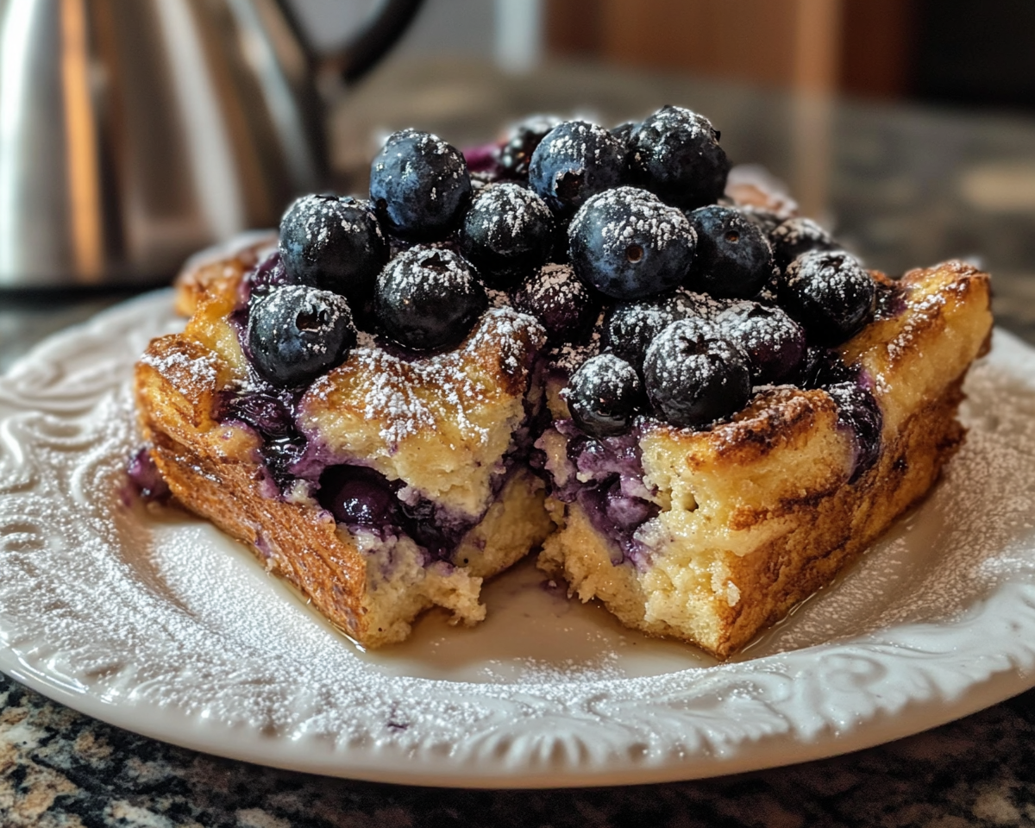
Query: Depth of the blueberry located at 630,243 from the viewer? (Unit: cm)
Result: About 23.0cm.
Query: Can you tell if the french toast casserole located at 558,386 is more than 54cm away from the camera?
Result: No.
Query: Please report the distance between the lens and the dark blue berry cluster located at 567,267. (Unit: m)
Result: I'd say 0.243m.
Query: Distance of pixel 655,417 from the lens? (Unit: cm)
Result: About 22.8cm from the camera.
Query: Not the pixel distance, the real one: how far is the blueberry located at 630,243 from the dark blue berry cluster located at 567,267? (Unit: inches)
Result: I get 0.6in.
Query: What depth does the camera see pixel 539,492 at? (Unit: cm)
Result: 25.2cm from the camera.
